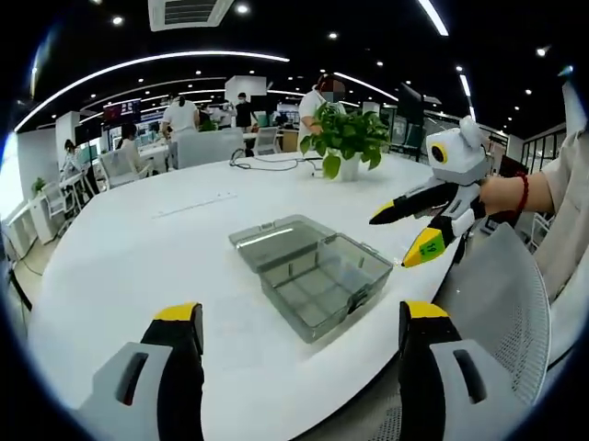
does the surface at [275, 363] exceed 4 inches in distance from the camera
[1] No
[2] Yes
2
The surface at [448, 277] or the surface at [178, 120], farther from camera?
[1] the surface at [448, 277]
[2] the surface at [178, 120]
2
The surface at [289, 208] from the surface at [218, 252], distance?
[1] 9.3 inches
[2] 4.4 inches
1
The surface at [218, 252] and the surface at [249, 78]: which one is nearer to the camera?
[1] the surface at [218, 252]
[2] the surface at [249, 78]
1
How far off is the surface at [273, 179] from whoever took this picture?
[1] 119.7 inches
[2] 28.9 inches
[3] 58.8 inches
2
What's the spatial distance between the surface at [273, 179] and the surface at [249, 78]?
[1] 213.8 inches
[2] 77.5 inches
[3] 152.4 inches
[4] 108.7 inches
1
